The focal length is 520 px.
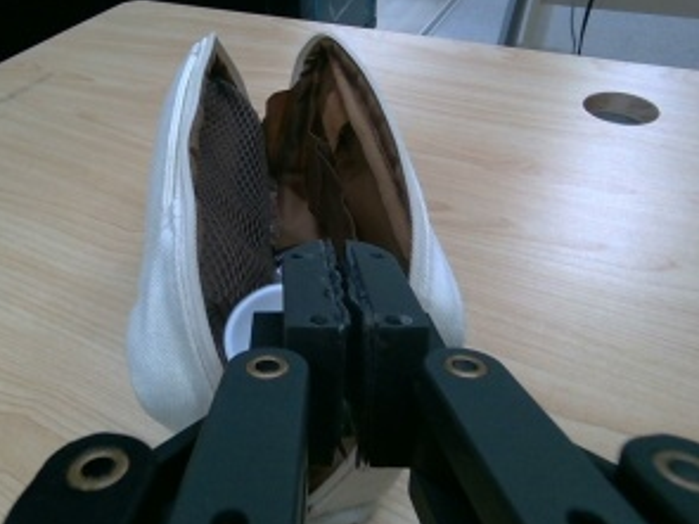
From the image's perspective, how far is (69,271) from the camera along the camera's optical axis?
274 millimetres

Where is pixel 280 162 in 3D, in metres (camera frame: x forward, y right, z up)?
(0.302, -0.041, 0.059)

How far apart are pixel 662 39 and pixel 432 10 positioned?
2.904ft

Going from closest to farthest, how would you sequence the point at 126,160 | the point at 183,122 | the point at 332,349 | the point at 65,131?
1. the point at 332,349
2. the point at 183,122
3. the point at 126,160
4. the point at 65,131

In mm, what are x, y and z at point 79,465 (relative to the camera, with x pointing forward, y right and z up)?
(54, -30, -22)

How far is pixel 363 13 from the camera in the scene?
74.80 inches

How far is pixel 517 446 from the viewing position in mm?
60

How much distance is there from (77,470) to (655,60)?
2177 millimetres

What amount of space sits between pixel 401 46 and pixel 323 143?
0.285m

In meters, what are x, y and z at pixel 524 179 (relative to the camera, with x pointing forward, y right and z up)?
(0.337, 0.109, 0.052)

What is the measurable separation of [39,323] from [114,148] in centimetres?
16.5

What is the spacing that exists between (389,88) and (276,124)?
0.168 m

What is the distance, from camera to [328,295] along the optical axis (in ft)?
0.290

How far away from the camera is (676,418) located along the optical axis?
22.2 centimetres

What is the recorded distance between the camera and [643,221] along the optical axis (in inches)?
12.11

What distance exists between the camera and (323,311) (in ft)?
0.271

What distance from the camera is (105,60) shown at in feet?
1.564

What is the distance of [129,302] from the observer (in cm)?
25.9

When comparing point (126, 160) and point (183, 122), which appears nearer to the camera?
point (183, 122)

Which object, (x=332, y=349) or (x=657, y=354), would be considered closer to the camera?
(x=332, y=349)

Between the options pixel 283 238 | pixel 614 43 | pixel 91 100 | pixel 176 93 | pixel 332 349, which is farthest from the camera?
pixel 614 43

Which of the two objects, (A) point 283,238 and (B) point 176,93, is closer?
(B) point 176,93

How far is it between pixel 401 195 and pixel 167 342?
3.42 inches
